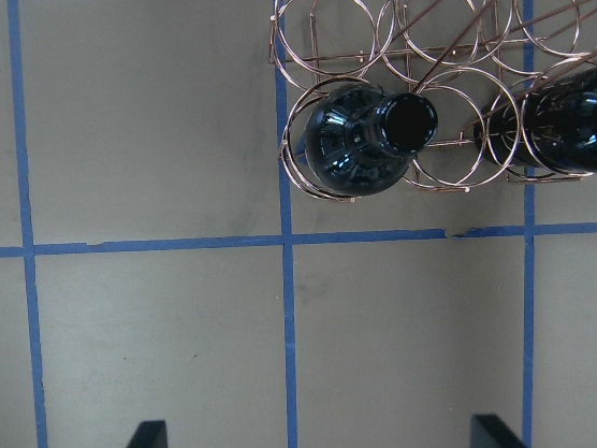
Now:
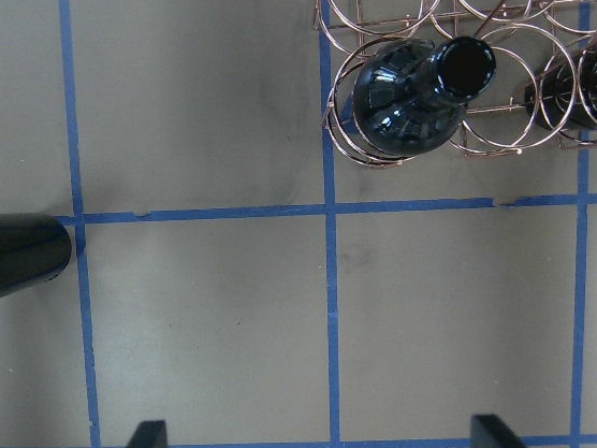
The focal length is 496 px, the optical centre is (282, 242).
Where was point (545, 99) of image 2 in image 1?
[493, 136]
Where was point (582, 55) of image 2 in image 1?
[525, 98]
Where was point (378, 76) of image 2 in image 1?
[329, 119]
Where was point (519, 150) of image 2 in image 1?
[467, 189]
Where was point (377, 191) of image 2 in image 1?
[333, 222]
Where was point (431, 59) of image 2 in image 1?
[377, 111]
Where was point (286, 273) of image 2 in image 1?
[243, 304]
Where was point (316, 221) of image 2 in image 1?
[273, 252]
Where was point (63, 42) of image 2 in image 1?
[14, 69]
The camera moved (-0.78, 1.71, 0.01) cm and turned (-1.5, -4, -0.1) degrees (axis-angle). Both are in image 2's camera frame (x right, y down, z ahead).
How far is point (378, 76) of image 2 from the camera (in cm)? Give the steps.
Same point in image 1: (329, 119)
Lens distortion: small
Corrected for the turn = (329, 119) rotated by (1.5, 4, 0.1) degrees = (365, 104)
Disparity in y = 104 - 76 = 28 px
Pixels from centre = 104 - 242 = -138 px
Depth = (focal length * move down - pixels from centre * move ahead) / disparity = (496 * 1.71 - (-138) * 0.01) / 28 = (848.16 - (-1.38)) / 28 = 849.54 / 28 = 30.3 cm
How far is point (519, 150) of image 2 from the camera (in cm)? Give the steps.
Same point in image 1: (467, 189)
Lens distortion: small
Corrected for the turn = (467, 189) rotated by (1.5, 4, 0.1) degrees = (508, 174)
Disparity in y = 174 - 150 = 24 px
Pixels from centre = 174 - 242 = -68 px
Depth = (focal length * move down - pixels from centre * move ahead) / disparity = (496 * 1.71 - (-68) * 0.01) / 24 = (848.16 - (-0.68)) / 24 = 848.84 / 24 = 35.4 cm
